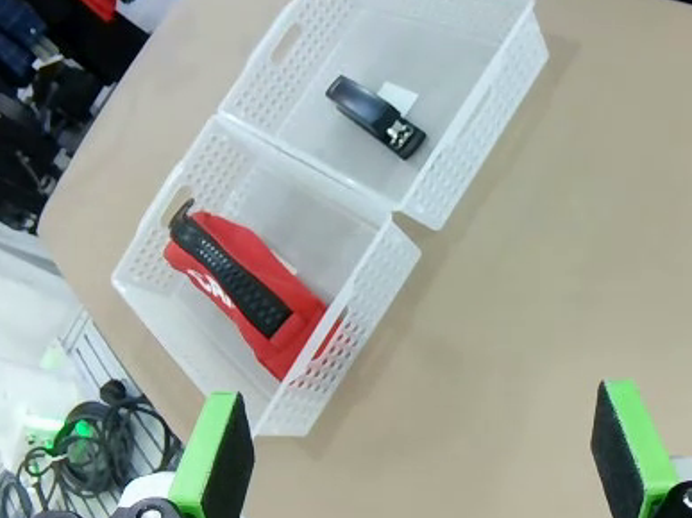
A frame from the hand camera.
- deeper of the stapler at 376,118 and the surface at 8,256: the surface at 8,256
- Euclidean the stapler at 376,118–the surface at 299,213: 12.7cm
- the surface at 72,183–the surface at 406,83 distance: 61.3cm
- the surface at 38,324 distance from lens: 199.5cm
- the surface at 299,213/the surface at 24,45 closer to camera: the surface at 299,213
